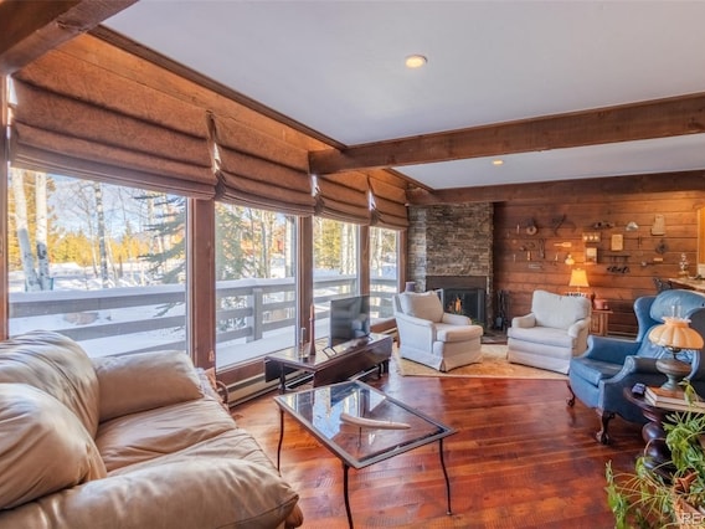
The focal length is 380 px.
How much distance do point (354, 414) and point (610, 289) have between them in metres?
5.75

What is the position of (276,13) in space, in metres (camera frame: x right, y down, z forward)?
(-0.37, -1.22, 1.87)

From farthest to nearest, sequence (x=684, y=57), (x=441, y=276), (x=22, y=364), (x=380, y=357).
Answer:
(x=441, y=276), (x=380, y=357), (x=684, y=57), (x=22, y=364)

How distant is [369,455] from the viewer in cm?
174

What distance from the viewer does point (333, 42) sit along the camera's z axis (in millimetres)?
2101

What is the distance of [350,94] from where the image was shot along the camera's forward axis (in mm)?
2756

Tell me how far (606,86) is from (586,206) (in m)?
4.38

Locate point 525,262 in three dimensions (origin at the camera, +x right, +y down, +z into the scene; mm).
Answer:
(3079, -31, 6693)

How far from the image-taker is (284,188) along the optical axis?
3.67 m

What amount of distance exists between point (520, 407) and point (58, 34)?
12.7 feet

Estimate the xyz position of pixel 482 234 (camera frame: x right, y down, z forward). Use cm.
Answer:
(226, -53, 659)

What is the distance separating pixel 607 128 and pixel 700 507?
2514mm

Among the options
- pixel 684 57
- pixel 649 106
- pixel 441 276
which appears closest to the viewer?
pixel 684 57

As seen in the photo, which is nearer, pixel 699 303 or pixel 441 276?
pixel 699 303

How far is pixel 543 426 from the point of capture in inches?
117

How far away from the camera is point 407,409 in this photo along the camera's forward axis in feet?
7.27

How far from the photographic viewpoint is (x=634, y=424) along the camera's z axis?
284 centimetres

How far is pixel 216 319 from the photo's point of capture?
3.31 m

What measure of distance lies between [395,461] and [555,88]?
269 cm

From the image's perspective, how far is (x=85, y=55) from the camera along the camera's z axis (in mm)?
2250

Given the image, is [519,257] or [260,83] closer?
[260,83]

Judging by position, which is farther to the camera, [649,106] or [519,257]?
[519,257]

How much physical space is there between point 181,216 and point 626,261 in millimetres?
6429
